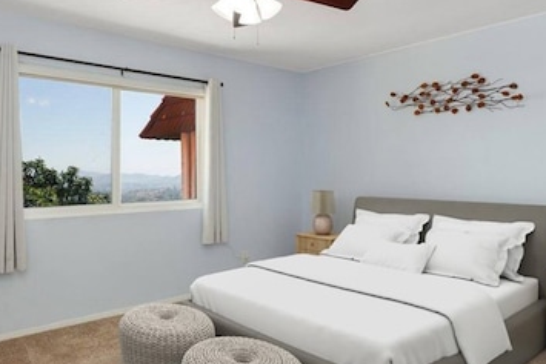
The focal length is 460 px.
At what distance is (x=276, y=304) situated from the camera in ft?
8.75

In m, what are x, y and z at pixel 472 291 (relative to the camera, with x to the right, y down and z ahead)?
(1.23, 0.67, 2.80)

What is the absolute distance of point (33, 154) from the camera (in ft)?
12.4

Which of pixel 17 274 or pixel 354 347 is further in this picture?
pixel 17 274

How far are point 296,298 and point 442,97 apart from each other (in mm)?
2478

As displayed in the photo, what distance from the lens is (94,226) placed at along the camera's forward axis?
3.99 m

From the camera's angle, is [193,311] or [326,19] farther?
[326,19]

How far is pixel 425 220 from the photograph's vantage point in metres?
3.93

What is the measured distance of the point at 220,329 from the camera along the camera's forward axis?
9.58 ft

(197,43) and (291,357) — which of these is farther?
(197,43)

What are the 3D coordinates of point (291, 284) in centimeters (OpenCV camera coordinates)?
(13, 68, 303)

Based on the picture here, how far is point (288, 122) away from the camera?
17.7 ft

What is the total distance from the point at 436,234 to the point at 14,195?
127 inches

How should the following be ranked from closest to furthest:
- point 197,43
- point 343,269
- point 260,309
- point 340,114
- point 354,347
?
point 354,347 → point 260,309 → point 343,269 → point 197,43 → point 340,114

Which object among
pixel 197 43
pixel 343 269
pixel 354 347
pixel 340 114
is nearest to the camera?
pixel 354 347

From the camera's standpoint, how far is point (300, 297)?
2771 mm

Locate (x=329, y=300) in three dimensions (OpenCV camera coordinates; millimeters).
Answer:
(338, 694, 2698)

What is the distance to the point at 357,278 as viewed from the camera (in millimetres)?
3096

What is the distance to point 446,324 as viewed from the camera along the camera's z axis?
238 centimetres

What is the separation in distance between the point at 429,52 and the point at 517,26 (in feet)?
2.58

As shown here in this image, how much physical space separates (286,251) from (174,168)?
5.41 feet

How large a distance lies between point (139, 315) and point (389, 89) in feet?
10.4

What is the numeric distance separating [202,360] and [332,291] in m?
1.00
